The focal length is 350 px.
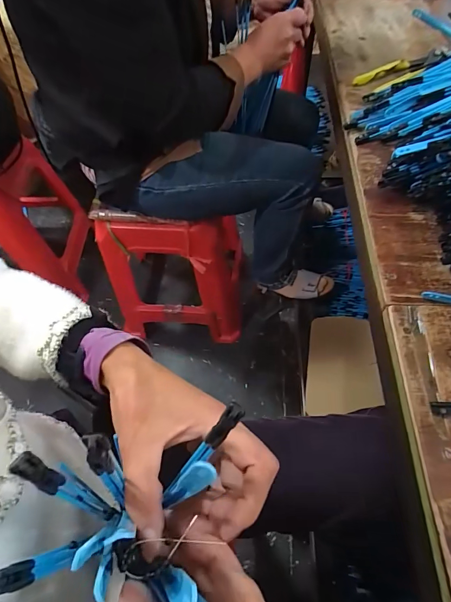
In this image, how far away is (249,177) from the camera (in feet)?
2.235

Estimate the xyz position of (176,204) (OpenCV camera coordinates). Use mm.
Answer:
(-97, -195, 713)

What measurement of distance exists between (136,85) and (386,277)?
0.391 meters

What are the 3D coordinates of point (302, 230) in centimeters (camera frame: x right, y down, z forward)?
(29.7, -27.1, 133.4)

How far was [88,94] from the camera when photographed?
0.517 meters

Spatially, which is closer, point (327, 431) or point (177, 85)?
point (327, 431)

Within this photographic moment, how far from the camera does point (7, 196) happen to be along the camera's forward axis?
95.2 centimetres

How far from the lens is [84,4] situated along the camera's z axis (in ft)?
1.268

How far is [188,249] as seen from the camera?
32.65 inches

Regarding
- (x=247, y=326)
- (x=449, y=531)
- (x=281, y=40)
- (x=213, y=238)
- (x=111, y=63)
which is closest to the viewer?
(x=449, y=531)

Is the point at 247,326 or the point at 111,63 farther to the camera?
the point at 247,326

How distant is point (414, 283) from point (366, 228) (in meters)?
0.084

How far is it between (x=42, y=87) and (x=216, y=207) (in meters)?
0.350

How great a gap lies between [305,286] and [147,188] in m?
0.535

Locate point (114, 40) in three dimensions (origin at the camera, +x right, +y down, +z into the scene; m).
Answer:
(-0.122, -0.289, 0.396)

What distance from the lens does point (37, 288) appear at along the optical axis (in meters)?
0.325

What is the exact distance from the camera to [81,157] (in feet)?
2.188

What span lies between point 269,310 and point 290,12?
85.0cm

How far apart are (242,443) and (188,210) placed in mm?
612

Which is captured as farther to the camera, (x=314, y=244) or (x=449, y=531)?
(x=314, y=244)

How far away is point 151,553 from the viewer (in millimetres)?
176

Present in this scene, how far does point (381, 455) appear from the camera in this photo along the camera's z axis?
323 millimetres

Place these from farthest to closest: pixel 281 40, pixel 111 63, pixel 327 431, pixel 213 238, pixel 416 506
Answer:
pixel 213 238 → pixel 281 40 → pixel 111 63 → pixel 327 431 → pixel 416 506
